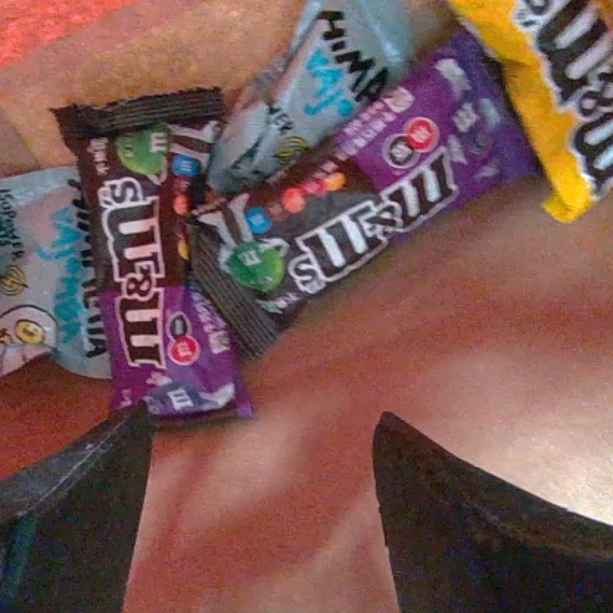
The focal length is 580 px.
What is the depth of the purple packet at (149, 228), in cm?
21.4
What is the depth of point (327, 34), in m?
0.198
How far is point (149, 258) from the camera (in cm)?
21.5
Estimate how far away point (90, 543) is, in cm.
10.5
